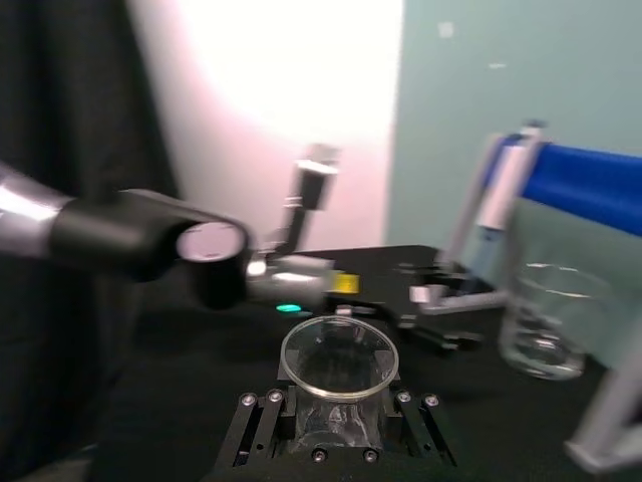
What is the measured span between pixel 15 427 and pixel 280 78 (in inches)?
35.77

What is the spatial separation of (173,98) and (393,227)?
0.666 meters

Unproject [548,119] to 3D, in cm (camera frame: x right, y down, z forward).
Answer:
(33.2, -17.6, 56.7)

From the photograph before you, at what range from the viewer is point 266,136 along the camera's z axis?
102.4cm

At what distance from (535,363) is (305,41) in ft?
2.758

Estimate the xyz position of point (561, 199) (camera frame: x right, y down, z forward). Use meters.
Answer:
(0.265, -0.046, 0.429)

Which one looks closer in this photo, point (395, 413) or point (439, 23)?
point (395, 413)

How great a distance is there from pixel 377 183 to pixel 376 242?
0.187m

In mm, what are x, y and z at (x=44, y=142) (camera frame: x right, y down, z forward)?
(-467, -169, 667)

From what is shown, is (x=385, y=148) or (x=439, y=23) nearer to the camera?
(x=439, y=23)

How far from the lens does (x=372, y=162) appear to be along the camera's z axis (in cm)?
110.0

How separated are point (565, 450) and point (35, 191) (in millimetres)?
588

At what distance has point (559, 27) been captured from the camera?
21.23 inches

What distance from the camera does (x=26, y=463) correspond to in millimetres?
736

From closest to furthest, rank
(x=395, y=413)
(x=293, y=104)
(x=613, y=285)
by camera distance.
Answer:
(x=395, y=413)
(x=613, y=285)
(x=293, y=104)

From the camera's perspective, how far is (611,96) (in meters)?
0.473

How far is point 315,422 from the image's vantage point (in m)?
0.146

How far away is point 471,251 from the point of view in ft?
2.484

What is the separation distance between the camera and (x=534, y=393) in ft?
1.466

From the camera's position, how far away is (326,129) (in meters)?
1.042

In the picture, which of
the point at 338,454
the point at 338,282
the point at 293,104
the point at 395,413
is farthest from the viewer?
the point at 293,104

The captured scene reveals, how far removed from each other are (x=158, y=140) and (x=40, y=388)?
0.524 m

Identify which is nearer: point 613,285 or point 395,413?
point 395,413
